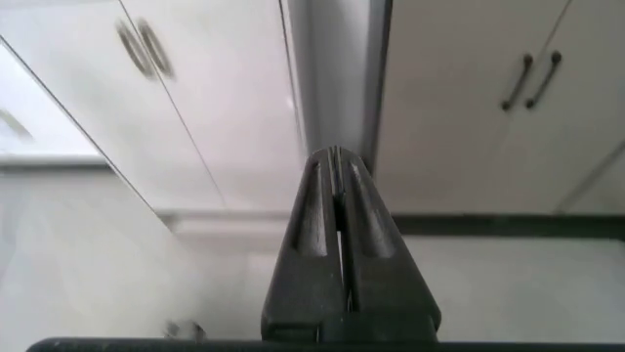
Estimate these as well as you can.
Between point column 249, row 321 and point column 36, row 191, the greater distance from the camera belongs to point column 36, row 191.
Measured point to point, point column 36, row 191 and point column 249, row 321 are 1089 mm apart.
